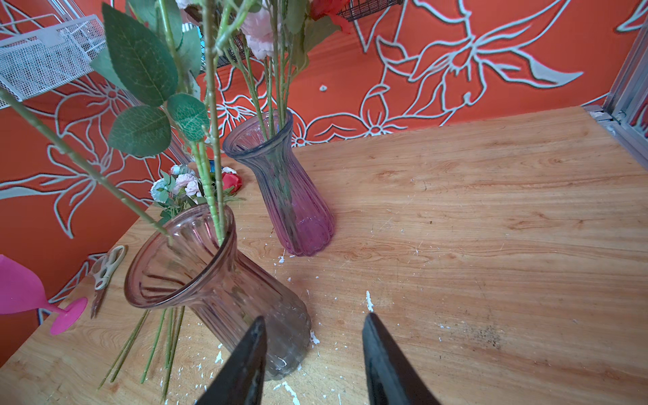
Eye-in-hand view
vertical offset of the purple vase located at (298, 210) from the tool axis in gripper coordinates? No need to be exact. You'd move 9 cm down.
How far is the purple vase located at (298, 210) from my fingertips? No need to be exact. About 27 cm straight-line.
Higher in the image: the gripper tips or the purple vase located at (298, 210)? In the image, the purple vase located at (298, 210) appears higher than the gripper tips.
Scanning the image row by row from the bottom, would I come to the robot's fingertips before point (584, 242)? Yes.
